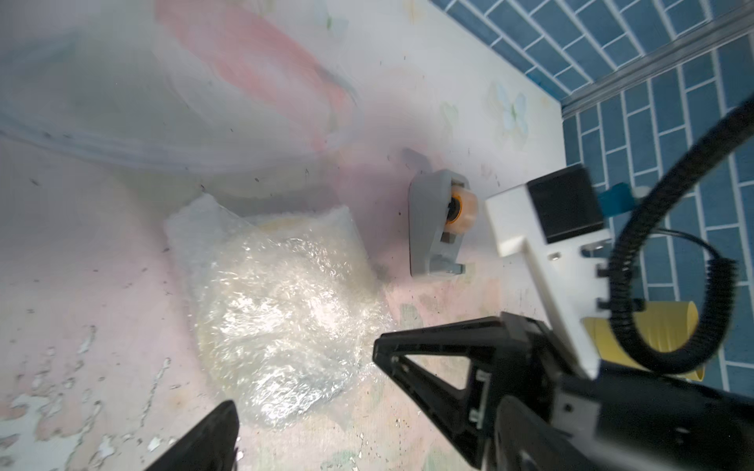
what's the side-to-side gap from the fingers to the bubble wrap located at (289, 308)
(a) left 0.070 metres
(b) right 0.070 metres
a

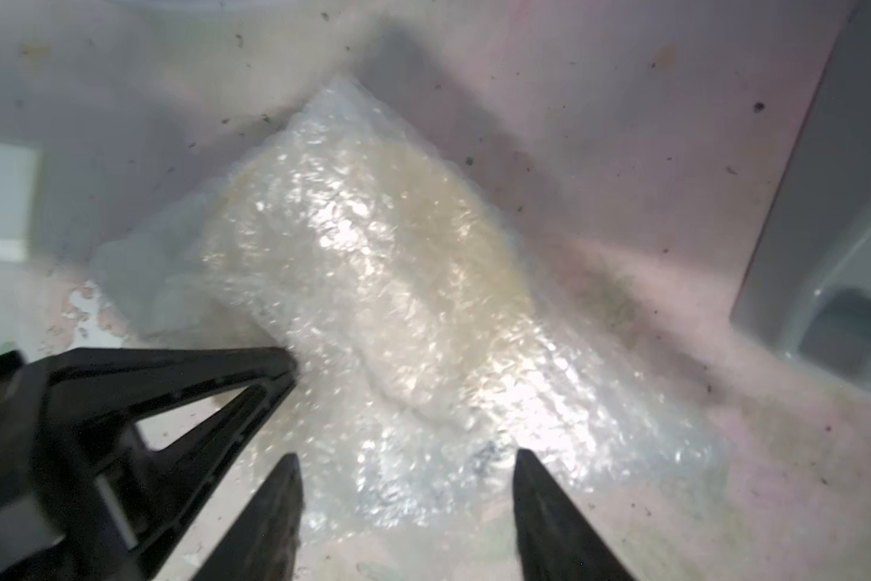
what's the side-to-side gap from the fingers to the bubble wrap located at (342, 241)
left 0.020 metres

